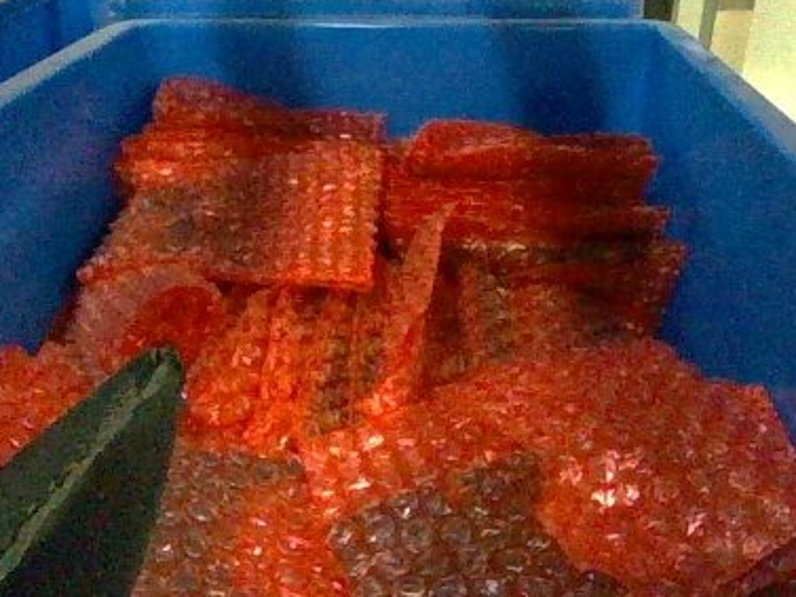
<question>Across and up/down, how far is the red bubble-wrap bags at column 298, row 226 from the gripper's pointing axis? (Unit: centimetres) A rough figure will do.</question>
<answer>left by 8 and down by 15</answer>
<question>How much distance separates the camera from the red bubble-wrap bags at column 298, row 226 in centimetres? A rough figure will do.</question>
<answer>40</answer>
